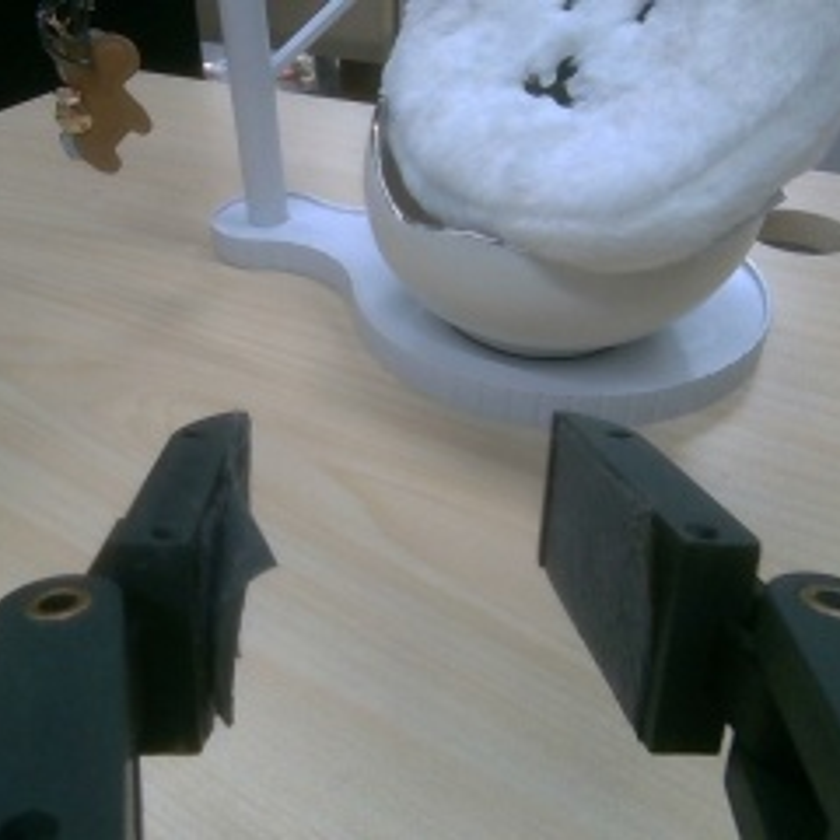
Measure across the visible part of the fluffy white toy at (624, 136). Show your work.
Real size ≈ 12.8 cm
Edge pixels: (390, 136), (834, 136)
Size in the image = 834 - 390 = 444 px
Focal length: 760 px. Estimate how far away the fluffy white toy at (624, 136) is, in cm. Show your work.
Depth = focal length × real size / size in the image = 760 × 12.8 / 444 = 21.9 cm
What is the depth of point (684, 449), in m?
0.253
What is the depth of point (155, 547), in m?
0.071
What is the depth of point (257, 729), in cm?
18.8
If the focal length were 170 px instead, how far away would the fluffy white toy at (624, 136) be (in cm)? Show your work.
Depth = focal length × real size / size in the image = 170 × 12.8 / 444 = 4.9 cm
